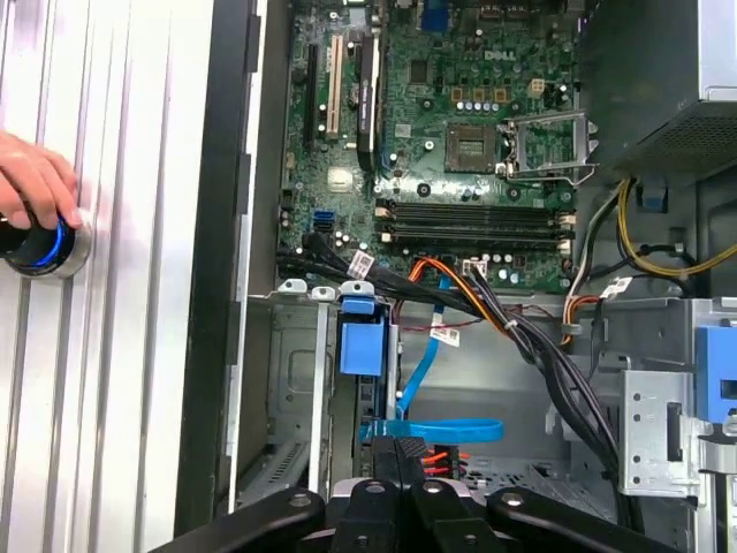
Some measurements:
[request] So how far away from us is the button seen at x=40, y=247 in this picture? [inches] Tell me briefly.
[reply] The depth at the button seen at x=40, y=247 is 14.7 inches.
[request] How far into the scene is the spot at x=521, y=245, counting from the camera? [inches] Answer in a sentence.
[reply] The z-distance from the camera to the spot at x=521, y=245 is 14.3 inches.
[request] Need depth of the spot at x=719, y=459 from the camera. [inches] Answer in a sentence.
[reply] The spot at x=719, y=459 appears at a camera distance of 8.6 inches.
